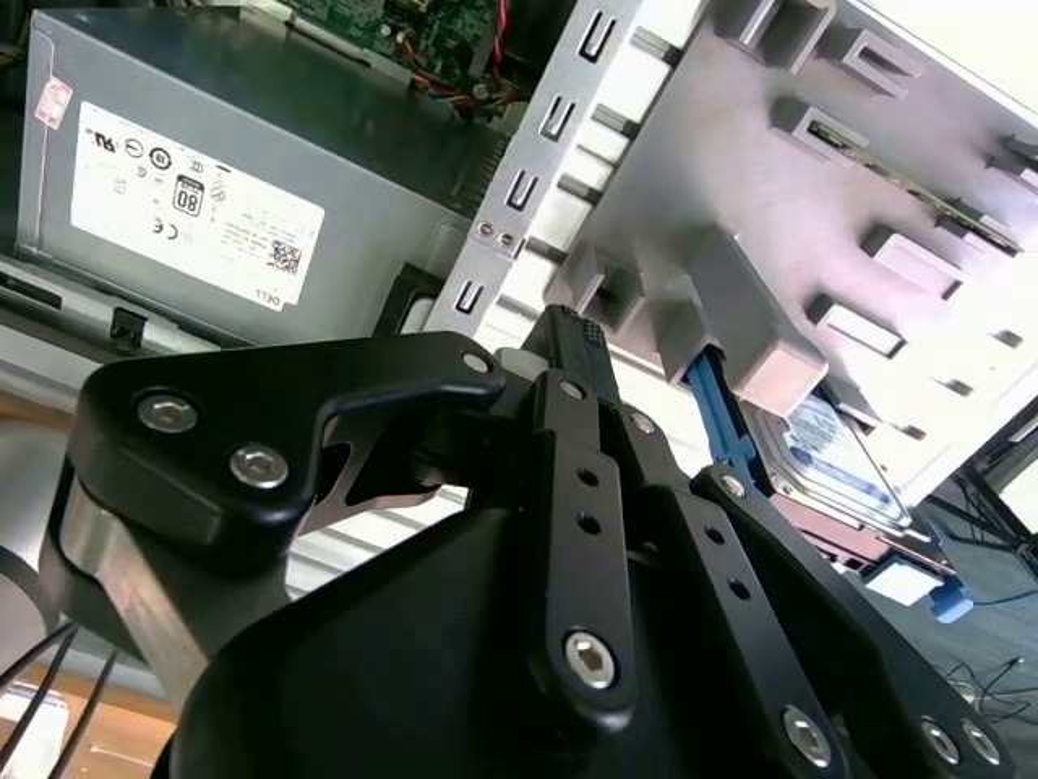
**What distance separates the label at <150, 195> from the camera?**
about 20.5 cm

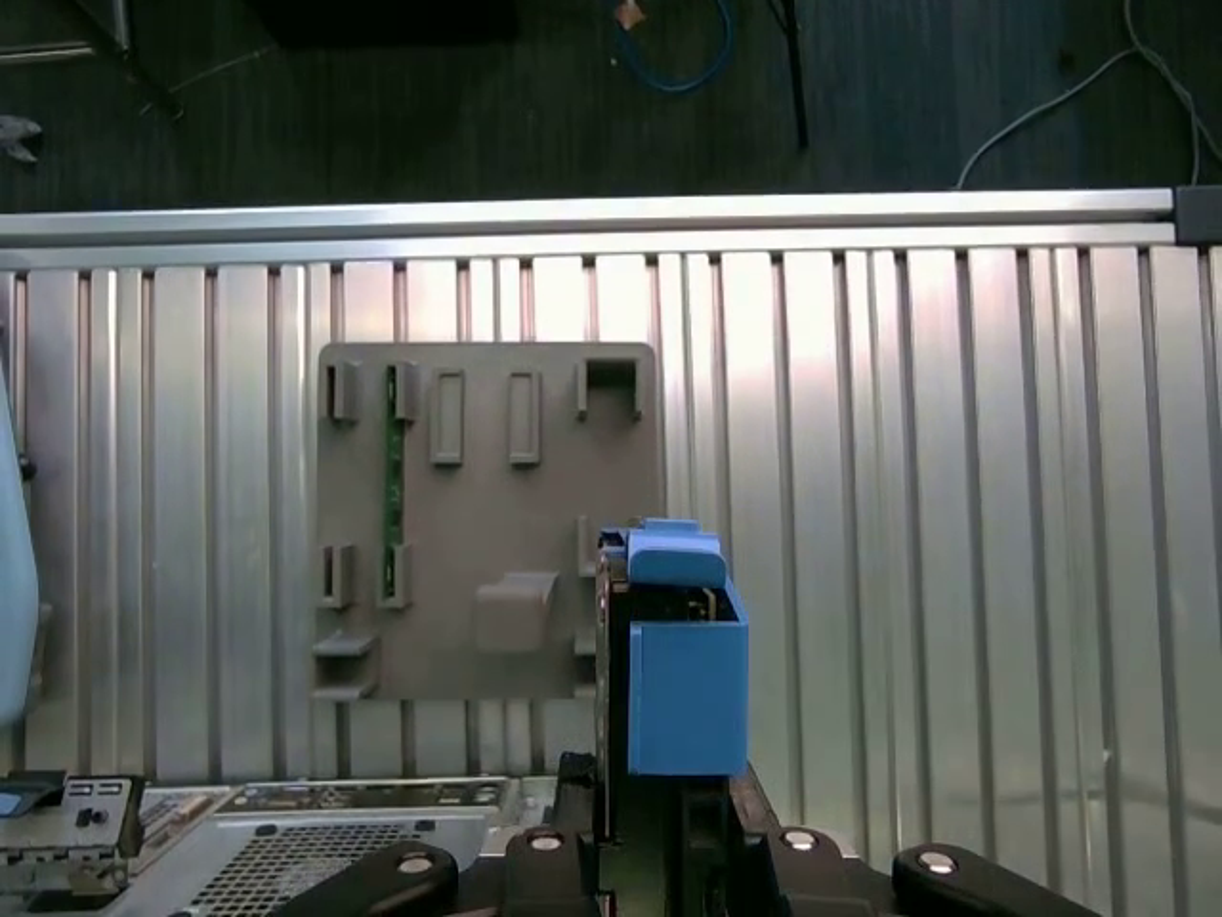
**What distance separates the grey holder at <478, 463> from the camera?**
about 45.7 cm

